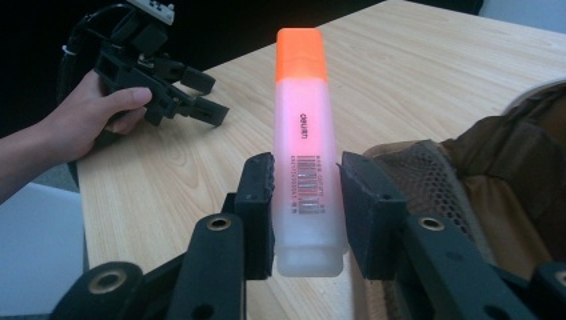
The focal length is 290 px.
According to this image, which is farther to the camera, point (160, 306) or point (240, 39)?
point (240, 39)

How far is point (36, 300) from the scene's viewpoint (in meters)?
0.87

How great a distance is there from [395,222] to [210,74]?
0.42m

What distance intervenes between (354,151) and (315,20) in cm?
39.1

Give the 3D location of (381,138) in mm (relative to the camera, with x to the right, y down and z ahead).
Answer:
(97, -21, 284)

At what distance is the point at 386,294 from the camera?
13.9cm

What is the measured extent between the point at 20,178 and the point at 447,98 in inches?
17.74

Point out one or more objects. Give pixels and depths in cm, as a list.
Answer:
- pouch [495, 175]: 21.0 cm
- orange highlighter [303, 134]: 9.4 cm

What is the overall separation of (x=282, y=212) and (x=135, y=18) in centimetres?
26.7

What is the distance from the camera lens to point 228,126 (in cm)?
33.6

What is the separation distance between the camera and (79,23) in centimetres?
28.4

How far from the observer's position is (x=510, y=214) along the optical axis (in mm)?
195

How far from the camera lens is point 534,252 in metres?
0.18

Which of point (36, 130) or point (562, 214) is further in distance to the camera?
point (36, 130)

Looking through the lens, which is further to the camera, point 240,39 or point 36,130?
point 240,39

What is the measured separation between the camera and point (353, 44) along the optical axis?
44.3 cm

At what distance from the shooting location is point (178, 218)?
0.25m

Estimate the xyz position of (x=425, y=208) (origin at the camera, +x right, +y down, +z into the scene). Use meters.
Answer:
(0.081, 0.028, 0.164)
